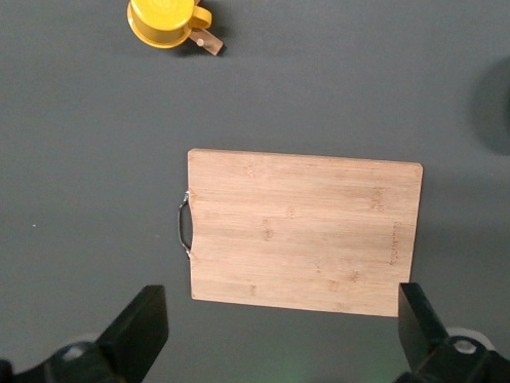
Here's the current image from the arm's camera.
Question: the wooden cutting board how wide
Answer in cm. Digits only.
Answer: 32.3

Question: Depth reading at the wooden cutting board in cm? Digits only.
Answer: 58.0

